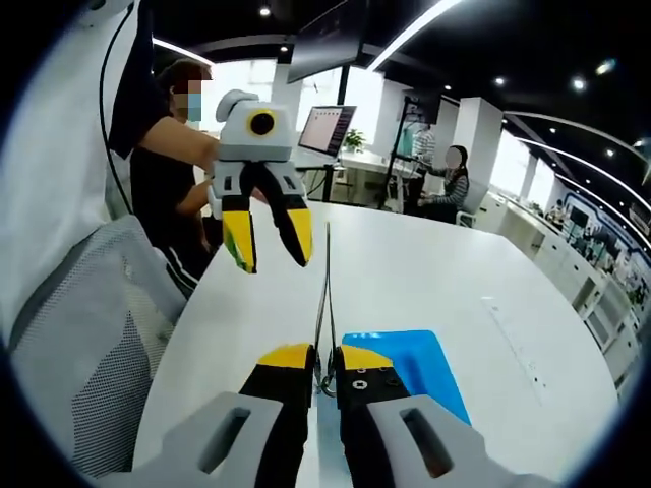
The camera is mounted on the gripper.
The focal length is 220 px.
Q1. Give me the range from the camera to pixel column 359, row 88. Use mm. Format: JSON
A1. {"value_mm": 3373}

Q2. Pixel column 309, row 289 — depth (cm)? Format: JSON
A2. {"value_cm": 35.3}

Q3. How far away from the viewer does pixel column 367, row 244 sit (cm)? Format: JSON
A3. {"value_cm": 52.0}

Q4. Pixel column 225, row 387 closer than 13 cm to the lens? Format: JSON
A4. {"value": false}

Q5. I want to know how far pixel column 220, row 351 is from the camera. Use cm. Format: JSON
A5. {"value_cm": 22.1}

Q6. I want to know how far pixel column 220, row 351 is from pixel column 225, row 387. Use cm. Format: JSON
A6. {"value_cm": 5.1}

